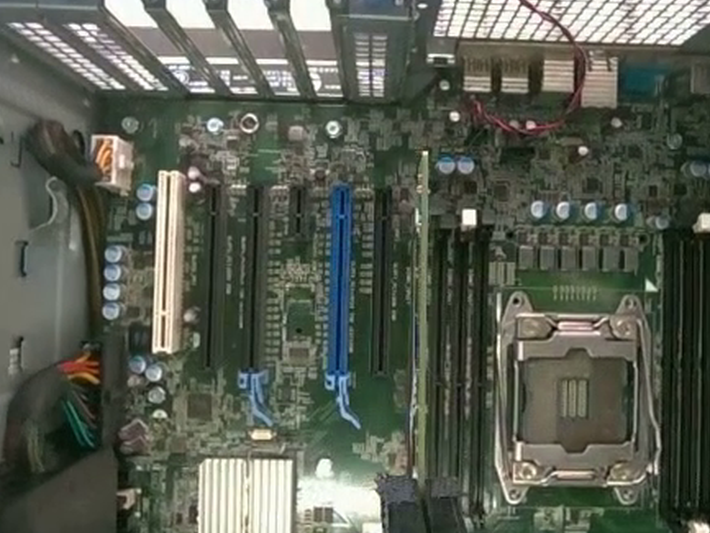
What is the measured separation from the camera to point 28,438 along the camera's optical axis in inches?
9.87

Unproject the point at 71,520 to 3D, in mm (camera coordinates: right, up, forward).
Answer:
(-109, -98, 255)

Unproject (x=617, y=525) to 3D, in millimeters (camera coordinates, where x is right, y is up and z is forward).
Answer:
(129, -128, 312)

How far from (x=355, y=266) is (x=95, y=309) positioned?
12.8 centimetres

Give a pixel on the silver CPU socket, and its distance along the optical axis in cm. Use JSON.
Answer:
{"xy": [569, 396], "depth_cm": 31.1}

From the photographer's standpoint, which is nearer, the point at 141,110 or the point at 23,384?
the point at 23,384

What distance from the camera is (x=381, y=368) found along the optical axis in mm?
311

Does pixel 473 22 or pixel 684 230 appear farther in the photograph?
pixel 684 230

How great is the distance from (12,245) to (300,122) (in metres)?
0.140

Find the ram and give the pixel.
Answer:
(425, 315)

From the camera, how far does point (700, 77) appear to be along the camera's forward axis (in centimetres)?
29.1

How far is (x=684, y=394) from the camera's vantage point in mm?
309

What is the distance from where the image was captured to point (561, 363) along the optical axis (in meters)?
0.311

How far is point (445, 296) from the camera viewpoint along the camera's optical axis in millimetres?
314

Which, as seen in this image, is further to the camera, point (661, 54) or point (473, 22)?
point (661, 54)

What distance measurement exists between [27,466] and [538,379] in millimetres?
223

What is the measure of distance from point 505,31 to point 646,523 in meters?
0.244

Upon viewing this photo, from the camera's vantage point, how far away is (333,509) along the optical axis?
12.44 inches

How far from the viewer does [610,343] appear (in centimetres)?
30.7
